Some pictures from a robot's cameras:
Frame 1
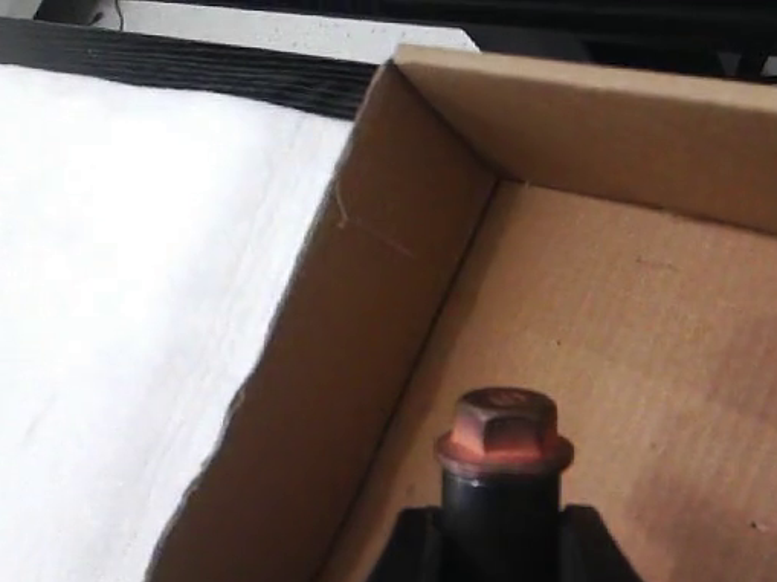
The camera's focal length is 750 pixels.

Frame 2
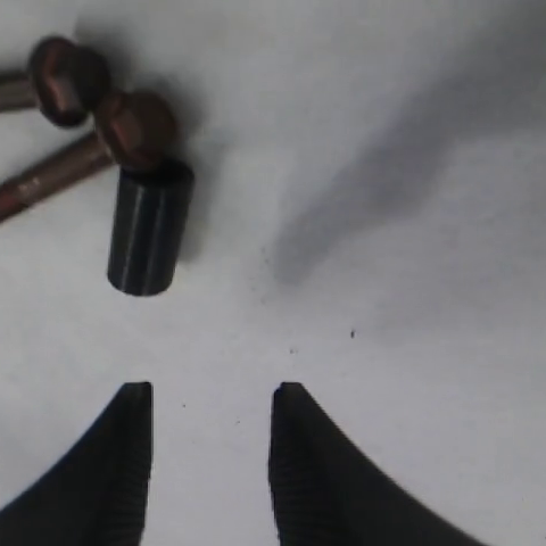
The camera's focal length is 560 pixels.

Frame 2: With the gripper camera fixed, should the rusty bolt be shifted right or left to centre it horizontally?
Right.
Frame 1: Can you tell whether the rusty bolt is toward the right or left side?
Right.
